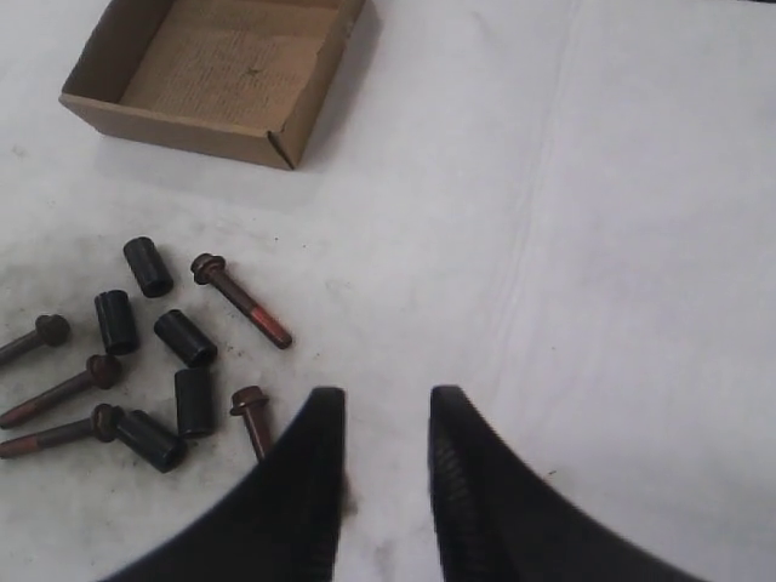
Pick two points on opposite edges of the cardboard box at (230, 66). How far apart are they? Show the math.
True span ≈ 16.4 cm
Endpoints: (88, 39), (329, 86)
Apparent span = √((329 - 88)² + (86 - 39)²) = 246 px
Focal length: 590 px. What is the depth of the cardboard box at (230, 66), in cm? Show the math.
Depth = focal length · true span / apparent span = 590 · 16.4 / 246 = 39.3 cm
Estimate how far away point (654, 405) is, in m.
0.28
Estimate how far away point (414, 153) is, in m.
0.36
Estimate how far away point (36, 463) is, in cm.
32.7
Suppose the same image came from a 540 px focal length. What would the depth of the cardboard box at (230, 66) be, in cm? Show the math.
Depth = focal length · true span / apparent span = 540 · 16.4 / 246 = 36.0 cm
